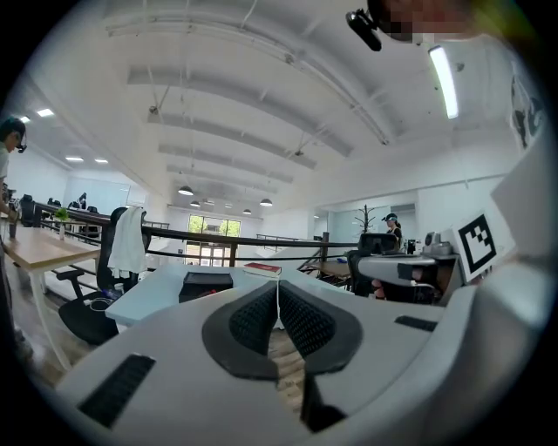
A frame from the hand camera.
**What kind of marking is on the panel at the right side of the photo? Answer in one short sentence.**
It has a black and white square marker made of blocky shapes.

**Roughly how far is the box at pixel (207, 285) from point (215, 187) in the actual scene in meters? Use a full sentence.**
The distance from the box at pixel (207, 285) to point (215, 187) is 6.66 m.

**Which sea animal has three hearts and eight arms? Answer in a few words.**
The octopus

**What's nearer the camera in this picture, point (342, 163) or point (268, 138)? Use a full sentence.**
In the depth comparison of point (342, 163) and point (268, 138), the closer one is point (268, 138).

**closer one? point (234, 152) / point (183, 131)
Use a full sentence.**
When point (234, 152) and point (183, 131) are compared by distance to the camera, the closer is point (183, 131).

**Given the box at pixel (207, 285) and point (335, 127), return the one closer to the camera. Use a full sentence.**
Of the box at pixel (207, 285) and point (335, 127), the camera is closer to the box at pixel (207, 285).

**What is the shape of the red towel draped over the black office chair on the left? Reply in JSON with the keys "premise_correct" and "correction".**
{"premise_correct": false, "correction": "The cloth draped over the black office chair is white, not red."}

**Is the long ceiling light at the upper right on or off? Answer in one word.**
On

